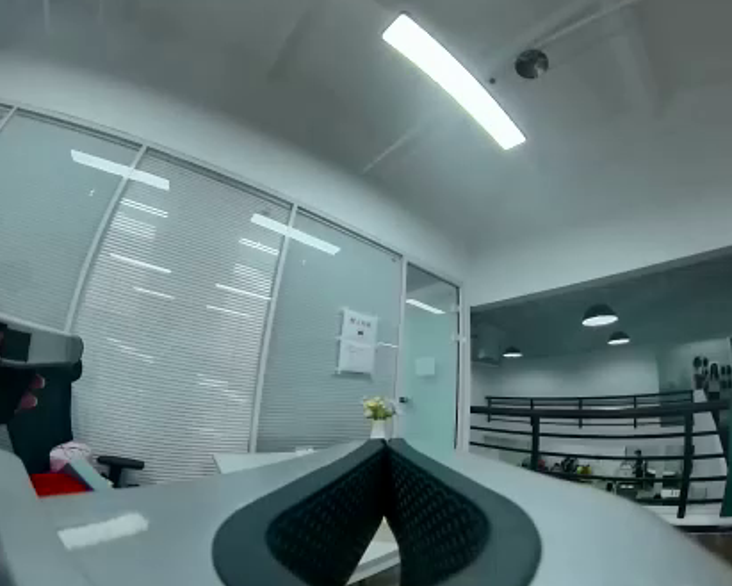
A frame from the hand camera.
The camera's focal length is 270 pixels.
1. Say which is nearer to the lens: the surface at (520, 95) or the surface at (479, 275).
the surface at (520, 95)
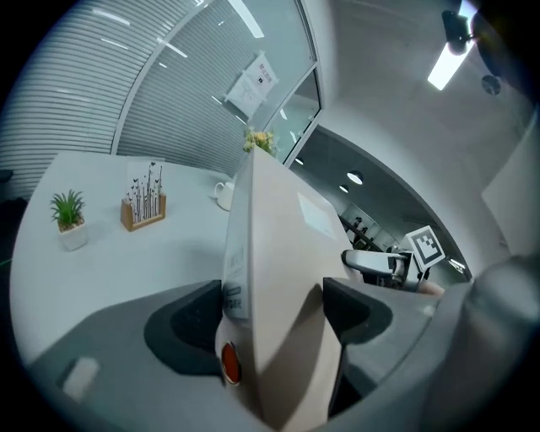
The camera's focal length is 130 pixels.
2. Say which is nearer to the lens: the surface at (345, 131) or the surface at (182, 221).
the surface at (182, 221)
